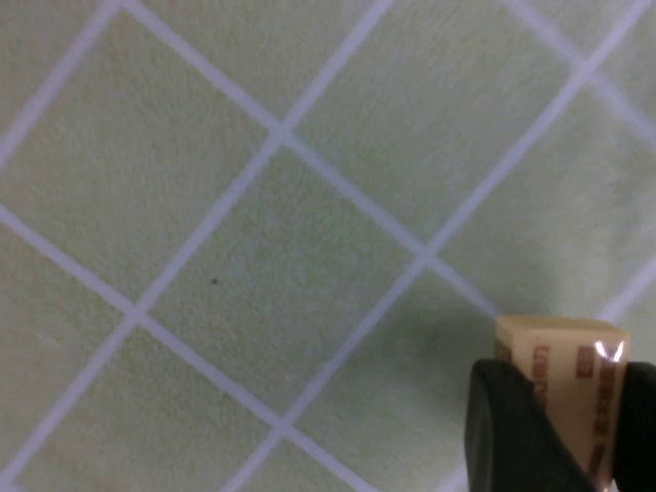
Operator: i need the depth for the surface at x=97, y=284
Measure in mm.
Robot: Roughly 149 millimetres.
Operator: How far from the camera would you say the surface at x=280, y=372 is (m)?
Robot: Approximately 0.156 metres.
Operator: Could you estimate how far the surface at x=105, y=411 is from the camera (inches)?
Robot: Close to 6.0 inches.
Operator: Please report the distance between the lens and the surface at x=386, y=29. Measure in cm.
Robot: Around 14.3 centimetres.
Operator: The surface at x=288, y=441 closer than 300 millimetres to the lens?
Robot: yes
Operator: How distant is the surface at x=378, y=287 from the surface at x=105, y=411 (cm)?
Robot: Around 7.4 centimetres, point to point.
